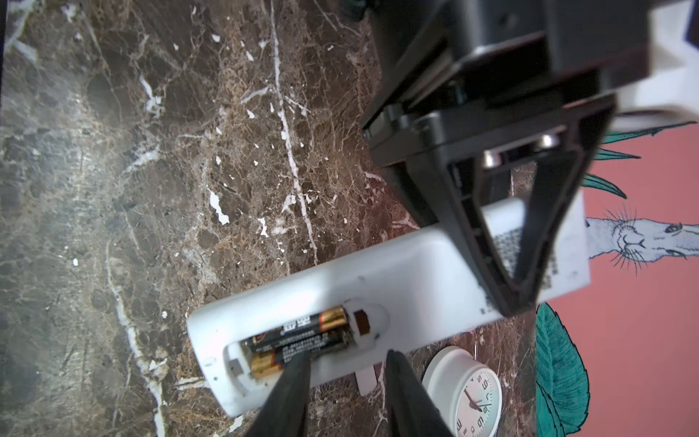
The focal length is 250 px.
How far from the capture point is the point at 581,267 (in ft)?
0.362

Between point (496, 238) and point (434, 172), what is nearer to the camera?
point (434, 172)

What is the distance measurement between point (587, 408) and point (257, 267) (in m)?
0.633

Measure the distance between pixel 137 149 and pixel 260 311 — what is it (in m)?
0.198

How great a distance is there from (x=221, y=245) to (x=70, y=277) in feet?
0.340

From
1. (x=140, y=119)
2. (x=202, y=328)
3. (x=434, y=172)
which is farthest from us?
(x=140, y=119)

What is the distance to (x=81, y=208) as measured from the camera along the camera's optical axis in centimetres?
18.8

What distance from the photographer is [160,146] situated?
211 mm

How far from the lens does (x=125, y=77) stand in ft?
0.661

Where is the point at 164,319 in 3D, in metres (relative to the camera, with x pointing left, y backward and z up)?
(0.157, -0.211, -0.075)

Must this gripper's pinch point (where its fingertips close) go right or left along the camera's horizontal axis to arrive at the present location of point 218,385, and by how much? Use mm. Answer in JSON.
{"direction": "left", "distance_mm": 51}

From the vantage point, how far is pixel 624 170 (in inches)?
16.43

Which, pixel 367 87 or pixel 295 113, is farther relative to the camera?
pixel 367 87

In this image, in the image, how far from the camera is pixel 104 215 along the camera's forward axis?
194 mm

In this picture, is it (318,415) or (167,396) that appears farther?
(318,415)

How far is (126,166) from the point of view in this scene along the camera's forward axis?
7.91 inches

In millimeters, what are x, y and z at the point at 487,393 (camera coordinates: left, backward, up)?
(-199, -345, -220)

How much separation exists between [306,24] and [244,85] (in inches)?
4.07

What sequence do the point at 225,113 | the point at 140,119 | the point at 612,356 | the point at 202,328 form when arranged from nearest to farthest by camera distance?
the point at 202,328 < the point at 140,119 < the point at 225,113 < the point at 612,356

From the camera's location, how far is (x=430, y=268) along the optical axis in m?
0.104

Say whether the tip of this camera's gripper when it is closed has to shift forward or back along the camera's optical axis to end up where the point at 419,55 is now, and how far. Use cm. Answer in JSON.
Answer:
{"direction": "back", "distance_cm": 3.0}

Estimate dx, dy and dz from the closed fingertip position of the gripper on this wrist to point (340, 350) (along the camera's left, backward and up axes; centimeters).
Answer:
(0.2, -1.4, -0.1)

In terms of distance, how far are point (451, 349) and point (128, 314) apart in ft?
1.256

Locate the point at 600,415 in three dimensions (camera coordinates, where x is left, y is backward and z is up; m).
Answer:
(-0.454, -0.436, -0.315)

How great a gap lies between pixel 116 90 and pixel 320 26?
0.211m

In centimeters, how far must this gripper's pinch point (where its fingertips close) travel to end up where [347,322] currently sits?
1.6

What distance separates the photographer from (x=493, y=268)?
98 mm
